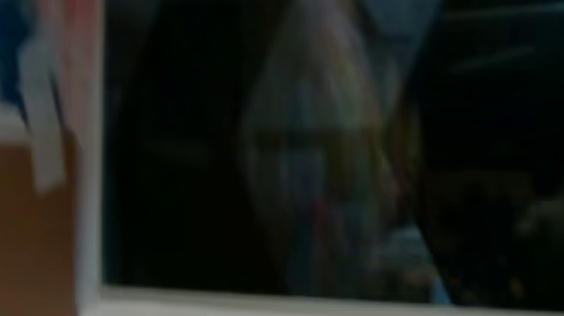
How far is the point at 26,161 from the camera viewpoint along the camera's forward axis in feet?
2.338

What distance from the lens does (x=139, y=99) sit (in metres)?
0.786

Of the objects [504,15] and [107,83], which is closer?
[504,15]

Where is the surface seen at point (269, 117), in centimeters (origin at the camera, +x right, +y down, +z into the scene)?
(-1.4, -5.4, 70.9)

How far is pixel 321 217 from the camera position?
2.204 feet

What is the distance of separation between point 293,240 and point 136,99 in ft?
1.032

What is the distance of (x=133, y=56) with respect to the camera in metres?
0.796

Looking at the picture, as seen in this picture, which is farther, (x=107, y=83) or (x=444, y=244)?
(x=107, y=83)

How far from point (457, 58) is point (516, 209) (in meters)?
0.197

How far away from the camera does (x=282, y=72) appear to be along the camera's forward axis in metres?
0.707

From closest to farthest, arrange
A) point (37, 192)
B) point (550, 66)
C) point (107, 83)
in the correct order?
point (550, 66) → point (37, 192) → point (107, 83)

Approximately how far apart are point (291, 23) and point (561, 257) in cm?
44.9

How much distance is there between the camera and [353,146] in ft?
2.176

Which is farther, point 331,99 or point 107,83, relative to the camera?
point 107,83

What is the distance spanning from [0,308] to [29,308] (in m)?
0.039

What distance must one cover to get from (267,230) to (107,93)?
325mm

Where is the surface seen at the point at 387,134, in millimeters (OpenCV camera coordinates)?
(135, -29, 648)

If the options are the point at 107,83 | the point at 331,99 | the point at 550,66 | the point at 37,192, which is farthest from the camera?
the point at 107,83

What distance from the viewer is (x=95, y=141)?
81.0cm

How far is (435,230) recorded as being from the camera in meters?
0.618

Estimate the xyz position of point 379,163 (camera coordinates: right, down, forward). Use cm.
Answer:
(12.5, 0.7, 65.0)

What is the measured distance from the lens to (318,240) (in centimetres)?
67.1

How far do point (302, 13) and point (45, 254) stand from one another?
473mm
